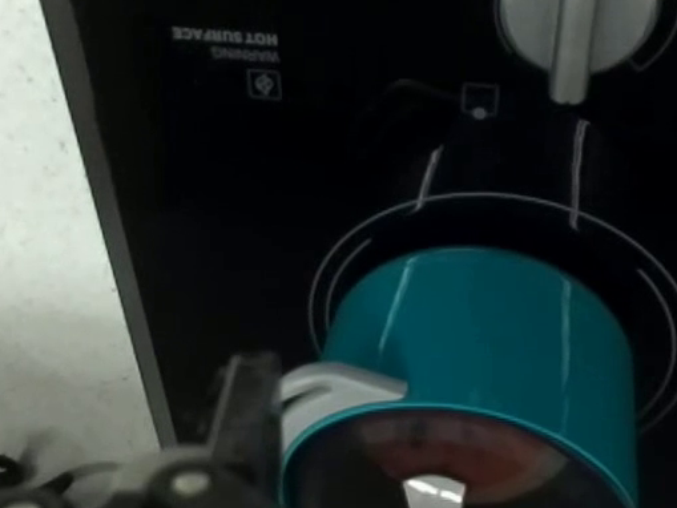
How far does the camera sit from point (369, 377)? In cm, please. Somewhere near 27.2 cm.
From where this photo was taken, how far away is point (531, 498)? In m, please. I'd say 0.281 m.
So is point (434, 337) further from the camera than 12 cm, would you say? Yep
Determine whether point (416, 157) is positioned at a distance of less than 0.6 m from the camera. Yep
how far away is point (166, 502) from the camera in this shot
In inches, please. Somewhere near 4.4 in.
